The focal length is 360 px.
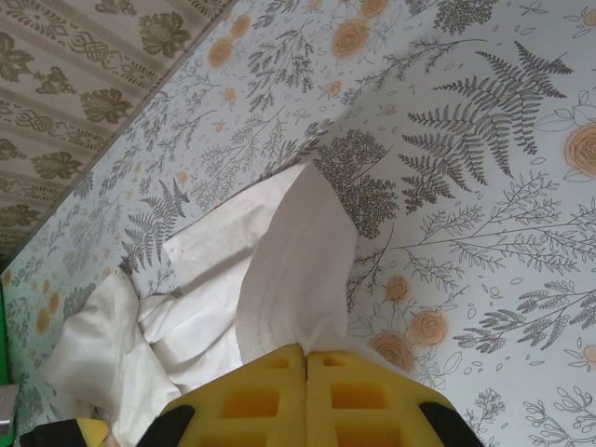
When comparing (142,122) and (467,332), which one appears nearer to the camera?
(467,332)

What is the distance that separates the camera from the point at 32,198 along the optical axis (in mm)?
615

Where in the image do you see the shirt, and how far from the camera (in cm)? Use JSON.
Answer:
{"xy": [293, 261], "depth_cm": 10.9}

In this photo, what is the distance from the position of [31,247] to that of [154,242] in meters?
0.328

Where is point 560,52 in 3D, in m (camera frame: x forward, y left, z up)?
(0.269, -0.194, 0.128)

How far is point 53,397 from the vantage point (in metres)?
0.529

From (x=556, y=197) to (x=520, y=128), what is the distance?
5.9 centimetres

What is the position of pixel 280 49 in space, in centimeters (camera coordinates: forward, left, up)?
(40.8, 2.3, 19.6)

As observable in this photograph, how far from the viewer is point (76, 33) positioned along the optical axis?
44.0 centimetres

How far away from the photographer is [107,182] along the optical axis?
1.777ft

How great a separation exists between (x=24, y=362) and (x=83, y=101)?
16.93 inches

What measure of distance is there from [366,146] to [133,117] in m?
0.392

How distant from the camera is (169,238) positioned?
0.452 meters

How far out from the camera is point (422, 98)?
0.317 metres

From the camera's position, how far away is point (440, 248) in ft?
0.954

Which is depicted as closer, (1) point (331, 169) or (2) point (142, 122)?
(1) point (331, 169)

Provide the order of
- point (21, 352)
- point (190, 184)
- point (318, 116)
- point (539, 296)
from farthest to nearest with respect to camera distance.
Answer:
1. point (21, 352)
2. point (190, 184)
3. point (318, 116)
4. point (539, 296)

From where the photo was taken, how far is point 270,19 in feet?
1.392
